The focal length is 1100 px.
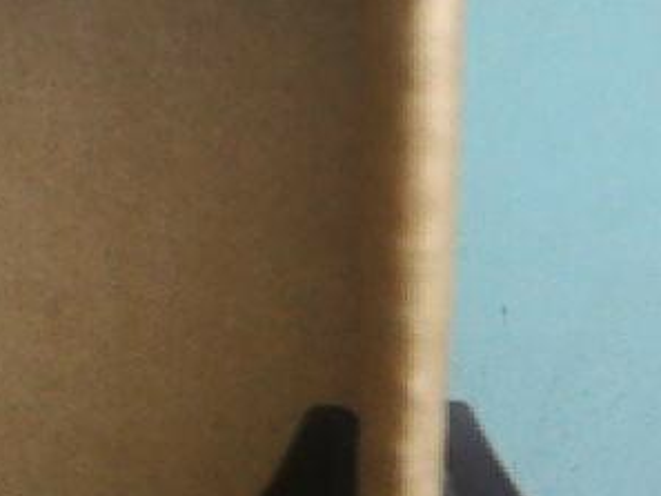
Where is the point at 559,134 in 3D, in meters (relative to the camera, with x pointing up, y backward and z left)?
(0.046, -0.436, -0.092)

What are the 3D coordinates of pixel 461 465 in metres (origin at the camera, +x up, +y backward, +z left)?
(-0.021, -0.106, -0.013)

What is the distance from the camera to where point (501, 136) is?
434 millimetres

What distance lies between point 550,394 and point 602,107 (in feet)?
0.389

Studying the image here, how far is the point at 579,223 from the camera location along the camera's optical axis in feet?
1.403

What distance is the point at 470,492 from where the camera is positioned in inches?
3.93

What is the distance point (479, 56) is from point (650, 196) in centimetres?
8.9

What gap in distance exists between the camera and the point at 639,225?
0.429 meters

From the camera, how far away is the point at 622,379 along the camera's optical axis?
16.31 inches

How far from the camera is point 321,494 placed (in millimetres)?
98

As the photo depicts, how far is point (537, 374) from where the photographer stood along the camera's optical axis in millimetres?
412

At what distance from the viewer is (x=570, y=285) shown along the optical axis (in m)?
0.422

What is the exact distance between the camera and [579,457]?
1.332ft

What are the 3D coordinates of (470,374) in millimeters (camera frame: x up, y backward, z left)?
(-47, -411, -52)
